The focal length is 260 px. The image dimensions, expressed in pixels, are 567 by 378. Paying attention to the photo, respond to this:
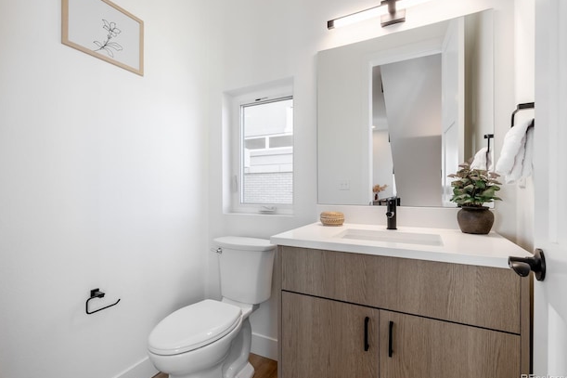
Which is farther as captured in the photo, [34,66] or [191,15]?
[191,15]

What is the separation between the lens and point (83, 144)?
1290 millimetres

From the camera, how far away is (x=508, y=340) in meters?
0.75

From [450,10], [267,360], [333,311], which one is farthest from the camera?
[267,360]

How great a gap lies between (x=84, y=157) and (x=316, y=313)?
4.34ft

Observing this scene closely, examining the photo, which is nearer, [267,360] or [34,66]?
[34,66]

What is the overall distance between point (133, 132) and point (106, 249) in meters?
0.67

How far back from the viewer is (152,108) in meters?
1.64

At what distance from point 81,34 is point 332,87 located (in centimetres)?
133

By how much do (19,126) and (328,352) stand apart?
1.56 meters

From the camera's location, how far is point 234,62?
192 cm

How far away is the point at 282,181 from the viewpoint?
6.25 feet

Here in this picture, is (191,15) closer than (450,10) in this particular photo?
No

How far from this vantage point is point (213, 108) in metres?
2.03

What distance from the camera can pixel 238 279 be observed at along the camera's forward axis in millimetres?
1615

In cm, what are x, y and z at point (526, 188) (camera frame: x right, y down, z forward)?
(92, 0, 98)

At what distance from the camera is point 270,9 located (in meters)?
1.77

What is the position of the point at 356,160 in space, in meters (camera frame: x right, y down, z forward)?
(0.43, -0.17, 1.53)

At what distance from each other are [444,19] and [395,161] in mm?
734

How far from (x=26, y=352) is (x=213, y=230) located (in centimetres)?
113

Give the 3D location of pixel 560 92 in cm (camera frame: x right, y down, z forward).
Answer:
(49, -17, 46)

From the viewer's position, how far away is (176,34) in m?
1.79

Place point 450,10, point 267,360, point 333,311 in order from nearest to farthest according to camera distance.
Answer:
point 333,311 → point 450,10 → point 267,360
